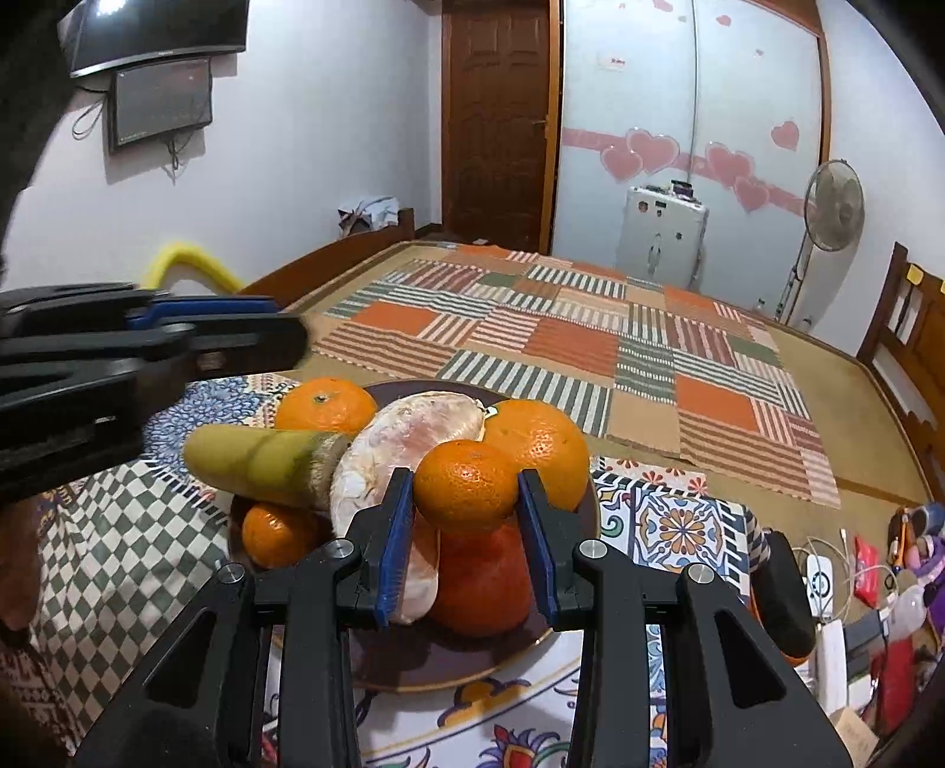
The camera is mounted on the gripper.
- nearest to cam (the pink pomelo wedge|the small orange): the small orange
- width of the small orange in scene: 32 millimetres
- closest to lens, the dark round plate or the yellow-green banana: the dark round plate
